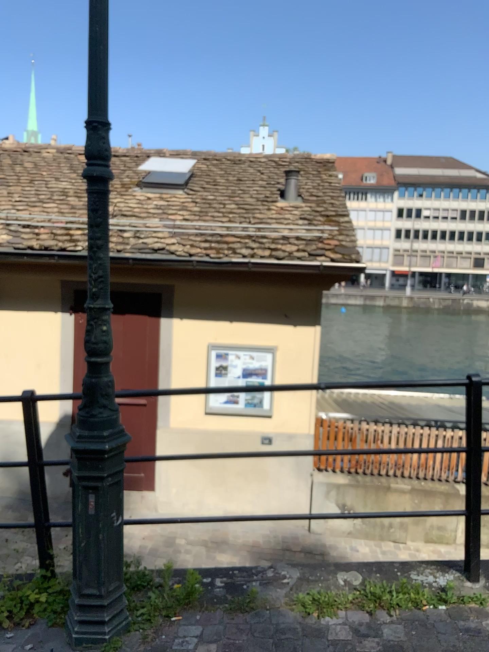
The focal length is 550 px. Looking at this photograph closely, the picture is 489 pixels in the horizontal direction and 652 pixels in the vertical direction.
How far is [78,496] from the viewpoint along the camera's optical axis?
2.17m

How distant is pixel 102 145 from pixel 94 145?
7 cm

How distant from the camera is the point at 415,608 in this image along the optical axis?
238 centimetres

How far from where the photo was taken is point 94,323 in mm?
2109

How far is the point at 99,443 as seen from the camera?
2.16 metres

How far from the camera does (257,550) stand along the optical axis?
9.33ft

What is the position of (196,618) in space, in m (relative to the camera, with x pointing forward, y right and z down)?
(2.38, -0.21, 1.27)

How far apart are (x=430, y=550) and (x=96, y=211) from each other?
2.26 m

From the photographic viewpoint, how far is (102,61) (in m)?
1.87

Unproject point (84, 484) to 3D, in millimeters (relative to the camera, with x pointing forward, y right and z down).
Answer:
(2158, -633, 626)

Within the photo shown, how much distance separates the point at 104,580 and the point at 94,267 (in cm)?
127

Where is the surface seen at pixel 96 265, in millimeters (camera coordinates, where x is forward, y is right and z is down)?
(2092, -565, -225)

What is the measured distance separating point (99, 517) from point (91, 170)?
134 centimetres

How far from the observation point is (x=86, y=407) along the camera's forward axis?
2.15m

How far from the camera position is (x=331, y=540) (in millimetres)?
2891

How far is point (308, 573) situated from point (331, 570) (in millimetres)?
112

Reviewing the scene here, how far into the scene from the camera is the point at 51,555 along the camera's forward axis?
8.68 ft
